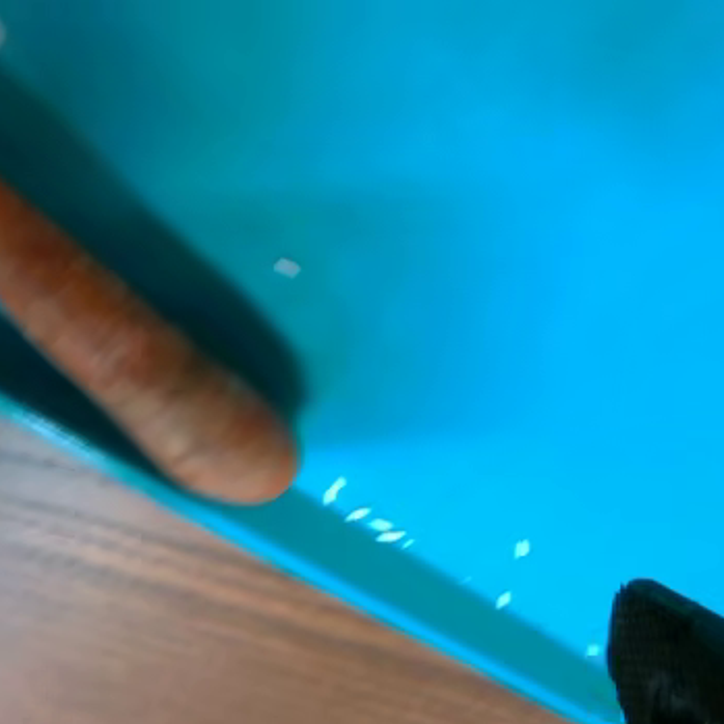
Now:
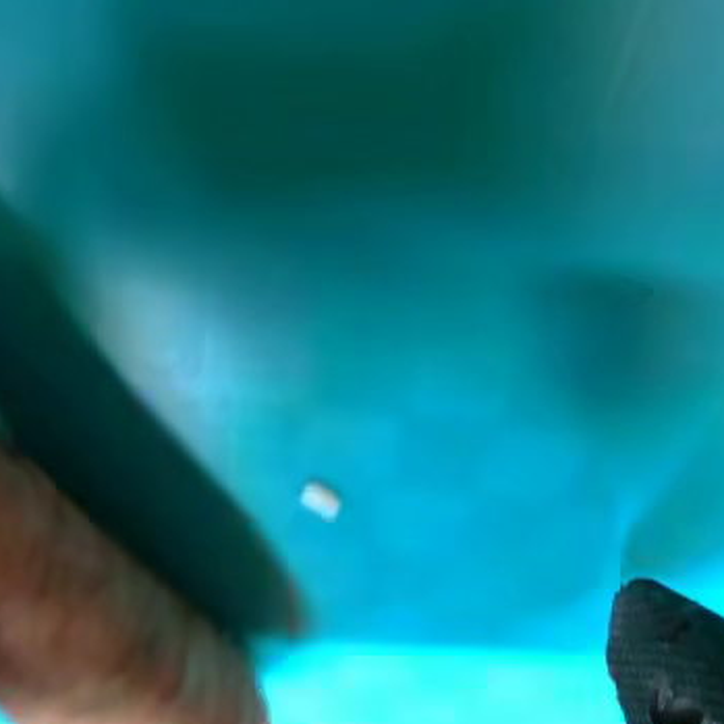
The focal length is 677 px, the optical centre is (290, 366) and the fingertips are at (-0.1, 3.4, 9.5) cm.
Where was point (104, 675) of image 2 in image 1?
[179, 372]
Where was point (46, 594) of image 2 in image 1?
[137, 323]
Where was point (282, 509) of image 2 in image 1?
[264, 278]
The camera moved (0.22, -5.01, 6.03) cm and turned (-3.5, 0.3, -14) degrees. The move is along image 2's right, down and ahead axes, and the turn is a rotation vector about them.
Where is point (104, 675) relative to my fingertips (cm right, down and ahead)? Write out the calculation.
Same point in image 1: (179, 372)
Lens distortion: small
Without the rotation = (179, 372) rotated by (3.5, -0.3, 14) degrees = (182, 303)
Disparity in y = 303 - 675 = -372 px
Pixels from centre = 303 - 366 = -63 px
Depth = (focal length * move down - pixels from centre * move ahead) / disparity = (677 * (-5.01) - (-63) * 6.03) / (-372) = (-3391.77 - (-379.89)) / (-372) = -3011.88 / (-372) = 8.1 cm
Right of the camera = (x - centre x) * depth / focal length = (104 - 290) * 8.1 / 677 = -2.2 cm
Down from the camera = (y - centre y) * depth / focal length = (675 - 366) * 8.1 / 677 = 3.7 cm
From the fingertips = (right, down, depth) - fingertips = (-2.2, 3.7, 8.1) - (-0.1, 3.4, 9.5) = (-2.1, 0.3, -1.4) cm
Is that point where the fingertips would close? maybe
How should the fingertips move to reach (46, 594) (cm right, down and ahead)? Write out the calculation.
Same point in image 1: (137, 323)
Lens distortion: small
Without the rotation = (137, 323) rotated by (3.5, -0.3, 14) degrees = (152, 245)
Disparity in y = 245 - 594 = -349 px
Pixels from centre = 245 - 366 = -121 px
Depth = (focal length * move down - pixels from centre * move ahead) / disparity = (677 * (-5.01) - (-121) * 6.03) / (-349) = (-3391.77 - (-729.63)) / (-349) = -2662.14 / (-349) = 7.6 cm
Right of the camera = (x - centre x) * depth / focal length = (46 - 290) * 7.6 / 677 = -2.7 cm
Down from the camera = (y - centre y) * depth / focal length = (594 - 366) * 7.6 / 677 = 2.6 cm
From the fingertips = (right, down, depth) - fingertips = (-2.7, 2.6, 7.6) - (-0.1, 3.4, 9.5) = (-2.6, -0.8, -1.9) cm
Is that point where the fingertips would close? maybe
